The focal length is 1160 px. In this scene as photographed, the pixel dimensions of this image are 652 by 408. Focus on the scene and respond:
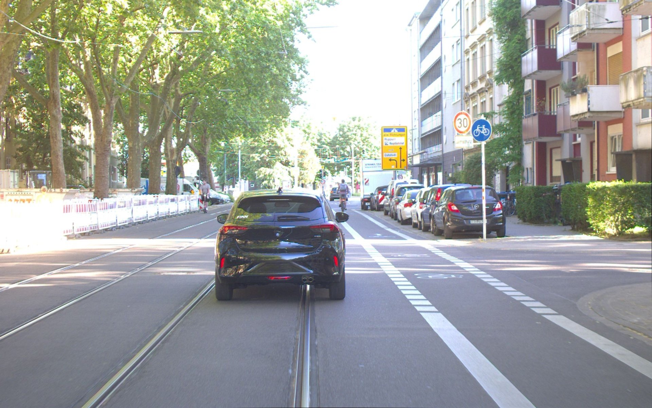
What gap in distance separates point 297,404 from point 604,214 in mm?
23707

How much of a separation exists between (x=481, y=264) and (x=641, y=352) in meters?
10.5

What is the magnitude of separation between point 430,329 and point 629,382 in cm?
331

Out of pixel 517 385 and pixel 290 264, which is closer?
pixel 517 385

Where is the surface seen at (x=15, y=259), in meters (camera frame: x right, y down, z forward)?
(-6.44, 1.23, 24.28)

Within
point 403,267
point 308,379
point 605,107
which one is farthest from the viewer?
point 605,107

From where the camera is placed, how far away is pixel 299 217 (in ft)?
47.3

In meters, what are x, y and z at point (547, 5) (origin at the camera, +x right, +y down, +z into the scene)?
(9.62, -8.30, 49.99)

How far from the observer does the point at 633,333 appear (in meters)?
12.4

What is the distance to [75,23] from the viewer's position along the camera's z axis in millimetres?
46643

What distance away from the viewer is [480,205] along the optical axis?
3196 centimetres

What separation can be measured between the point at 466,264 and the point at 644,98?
45.1 ft

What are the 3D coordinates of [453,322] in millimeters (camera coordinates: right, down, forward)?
(1440, 1351, 12940)

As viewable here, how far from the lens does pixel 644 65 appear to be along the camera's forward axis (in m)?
37.4

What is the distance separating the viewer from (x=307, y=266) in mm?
14234

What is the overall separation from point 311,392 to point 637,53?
105 ft

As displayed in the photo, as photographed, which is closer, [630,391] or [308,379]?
[630,391]

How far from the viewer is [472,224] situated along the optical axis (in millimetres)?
31899

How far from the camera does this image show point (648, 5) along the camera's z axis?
32734mm

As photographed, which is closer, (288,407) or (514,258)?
(288,407)

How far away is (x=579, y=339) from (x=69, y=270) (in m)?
11.6

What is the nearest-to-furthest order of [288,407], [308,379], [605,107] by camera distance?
[288,407], [308,379], [605,107]

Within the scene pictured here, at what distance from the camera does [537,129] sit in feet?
171
